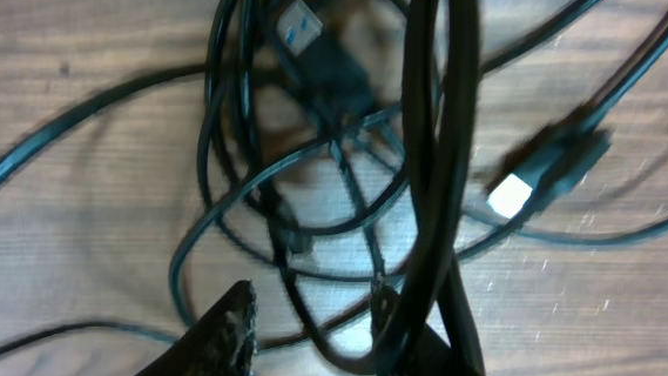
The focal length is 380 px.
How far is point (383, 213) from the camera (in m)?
0.16
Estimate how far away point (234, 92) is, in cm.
14.0
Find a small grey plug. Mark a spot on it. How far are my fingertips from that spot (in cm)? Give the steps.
Where the fingertips would meet: pixel (314, 302), depth ≈ 9.5 cm
Small grey plug: pixel (299, 25), depth ≈ 13.1 cm
Ahead = object depth - fingertip depth = 13.1 - 9.5 = 3.6 cm
Right of the fingertips ≈ -0.5 cm
Down from the fingertips ≈ -8.3 cm
Straight-line distance = √(ahead² + right² + down²) = √(3.6² + (-0.5)² + (-8.3)²) = 9.1 cm
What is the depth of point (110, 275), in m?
0.18
